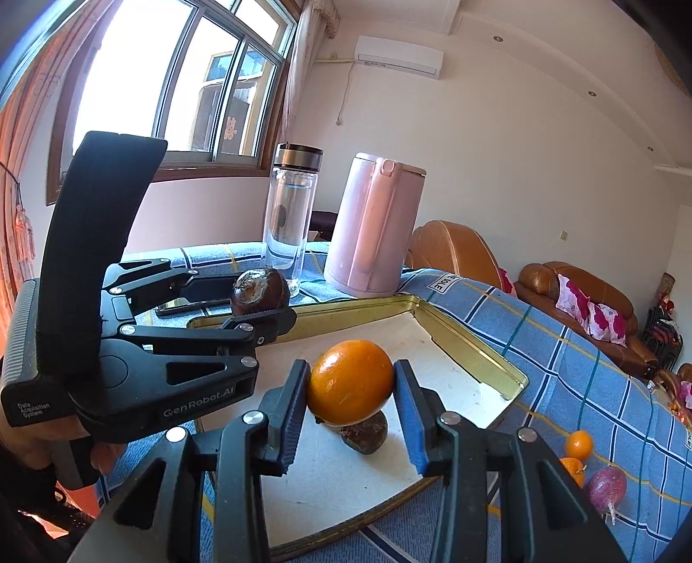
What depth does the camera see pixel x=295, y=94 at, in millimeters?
Around 1680mm.
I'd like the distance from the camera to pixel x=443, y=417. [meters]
Around 0.075m.
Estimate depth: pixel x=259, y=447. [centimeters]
Around 6.8cm.
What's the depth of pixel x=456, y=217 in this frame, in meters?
Around 2.259m.
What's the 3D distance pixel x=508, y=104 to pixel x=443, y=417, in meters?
Around 2.888m.
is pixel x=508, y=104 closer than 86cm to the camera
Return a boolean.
False
